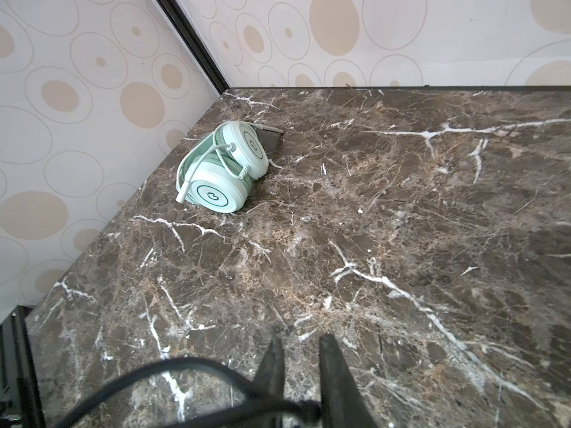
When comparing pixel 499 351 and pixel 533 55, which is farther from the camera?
pixel 533 55

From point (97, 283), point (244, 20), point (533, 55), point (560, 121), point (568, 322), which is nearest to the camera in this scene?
point (568, 322)

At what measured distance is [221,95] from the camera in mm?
732

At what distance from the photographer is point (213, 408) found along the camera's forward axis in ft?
0.918

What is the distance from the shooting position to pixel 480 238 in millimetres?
241

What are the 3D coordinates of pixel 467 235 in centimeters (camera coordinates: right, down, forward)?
(20.0, 2.2, 24.8)

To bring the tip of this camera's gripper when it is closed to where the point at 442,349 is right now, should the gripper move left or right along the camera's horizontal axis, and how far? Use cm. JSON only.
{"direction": "right", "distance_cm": 13.9}

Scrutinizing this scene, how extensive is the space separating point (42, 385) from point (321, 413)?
56.6 centimetres

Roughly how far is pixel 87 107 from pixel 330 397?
75.1cm

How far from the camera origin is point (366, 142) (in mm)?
381

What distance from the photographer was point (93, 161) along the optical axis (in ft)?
2.032

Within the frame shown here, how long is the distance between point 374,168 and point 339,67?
271mm

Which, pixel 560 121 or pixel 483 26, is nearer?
pixel 560 121

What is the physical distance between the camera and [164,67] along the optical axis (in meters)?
0.673

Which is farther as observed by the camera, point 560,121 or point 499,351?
point 560,121

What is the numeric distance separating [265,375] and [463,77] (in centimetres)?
49.4

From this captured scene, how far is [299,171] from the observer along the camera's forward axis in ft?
1.366

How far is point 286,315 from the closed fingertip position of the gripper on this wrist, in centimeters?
21.2

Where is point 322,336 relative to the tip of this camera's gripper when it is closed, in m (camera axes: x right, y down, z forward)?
(0.036, 0.077, 0.170)

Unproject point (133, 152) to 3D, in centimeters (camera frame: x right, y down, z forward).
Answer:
(-40.5, -15.5, 67.5)

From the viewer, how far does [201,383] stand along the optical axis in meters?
0.301

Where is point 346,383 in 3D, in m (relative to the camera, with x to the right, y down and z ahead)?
(0.018, 0.045, 0.067)

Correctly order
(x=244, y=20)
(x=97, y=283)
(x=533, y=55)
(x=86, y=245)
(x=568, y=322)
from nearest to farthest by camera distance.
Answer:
(x=568, y=322) < (x=533, y=55) < (x=97, y=283) < (x=244, y=20) < (x=86, y=245)

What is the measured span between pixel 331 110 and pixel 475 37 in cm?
23.6

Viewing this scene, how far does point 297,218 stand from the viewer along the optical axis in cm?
36.6

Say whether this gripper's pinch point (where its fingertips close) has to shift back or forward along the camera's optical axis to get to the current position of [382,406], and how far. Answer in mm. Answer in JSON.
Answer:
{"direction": "forward", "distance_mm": 117}

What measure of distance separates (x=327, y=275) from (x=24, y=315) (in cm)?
69.8
